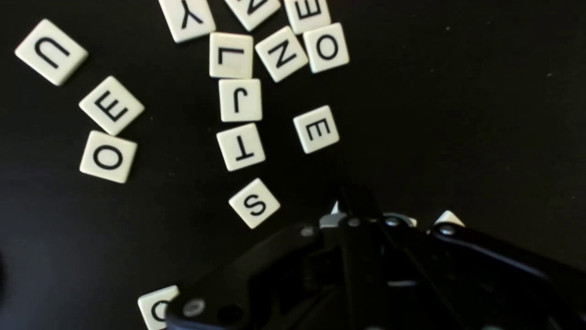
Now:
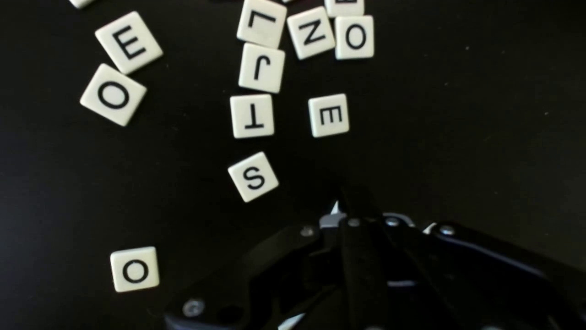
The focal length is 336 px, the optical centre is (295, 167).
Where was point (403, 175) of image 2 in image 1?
[404, 171]
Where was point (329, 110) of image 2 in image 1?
[315, 124]
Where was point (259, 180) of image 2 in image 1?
[260, 206]
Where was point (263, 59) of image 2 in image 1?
[239, 92]
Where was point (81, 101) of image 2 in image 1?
[81, 169]
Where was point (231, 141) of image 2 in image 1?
[226, 175]
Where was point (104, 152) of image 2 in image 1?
[111, 210]
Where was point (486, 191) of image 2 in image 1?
[496, 169]
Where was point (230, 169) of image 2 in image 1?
[230, 201]
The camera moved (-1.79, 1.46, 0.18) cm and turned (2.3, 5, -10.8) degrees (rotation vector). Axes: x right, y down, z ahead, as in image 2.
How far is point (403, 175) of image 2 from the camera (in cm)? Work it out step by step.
Match in image 1: (404, 171)
Lens distortion: small
With the camera's turn undone = (404, 171) rotated by (-2.3, -5, 10.8) degrees = (369, 201)
Parallax in x = 369 - 403 = -34 px
Pixels from centre = 369 - 295 = 74 px
Depth = (focal length * move right - pixels from centre * move ahead) / parallax = (336 * (-1.79) - 74 * 0.18) / (-34) = (-601.44 - 13.32) / (-34) = -614.76 / (-34) = 18.1 cm
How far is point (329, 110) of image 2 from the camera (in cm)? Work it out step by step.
Match in image 1: (315, 124)
Lens distortion: small
With the camera's turn undone = (315, 124) rotated by (-2.3, -5, 10.8) degrees = (292, 139)
Parallax in x = 292 - 329 = -37 px
Pixels from centre = 292 - 295 = -3 px
Depth = (focal length * move right - pixels from centre * move ahead) / parallax = (336 * (-1.79) - (-3) * 0.18) / (-37) = (-601.44 - (-0.54)) / (-37) = -600.9 / (-37) = 16.2 cm
